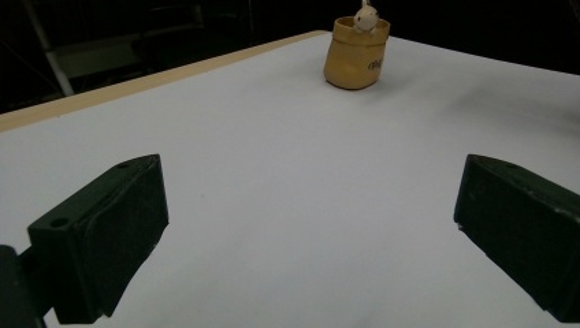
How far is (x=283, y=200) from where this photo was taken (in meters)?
0.238

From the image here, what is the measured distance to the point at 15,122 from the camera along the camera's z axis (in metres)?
0.359

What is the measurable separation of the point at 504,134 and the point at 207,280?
33.6cm

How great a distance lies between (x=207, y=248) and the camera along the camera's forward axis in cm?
20.1

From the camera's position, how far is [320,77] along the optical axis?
17.36 inches

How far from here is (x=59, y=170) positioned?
0.261 metres

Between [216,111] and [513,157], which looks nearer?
[513,157]

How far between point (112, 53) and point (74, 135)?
1.419m

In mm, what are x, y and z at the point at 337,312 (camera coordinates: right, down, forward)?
(27, 84, 168)

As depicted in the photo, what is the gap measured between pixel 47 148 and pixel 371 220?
310 millimetres

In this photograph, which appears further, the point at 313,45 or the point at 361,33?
the point at 313,45

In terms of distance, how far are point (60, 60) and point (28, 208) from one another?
1.507m

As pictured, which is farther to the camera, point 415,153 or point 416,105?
point 416,105

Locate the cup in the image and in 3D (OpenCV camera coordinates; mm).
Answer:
[356,58], at (84, -136, 379)

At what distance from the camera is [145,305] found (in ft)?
0.553

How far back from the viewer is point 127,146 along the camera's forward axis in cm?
29.1

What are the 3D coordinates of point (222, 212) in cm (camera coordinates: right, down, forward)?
(-5.2, 3.7, 22.6)

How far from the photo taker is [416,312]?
0.169m
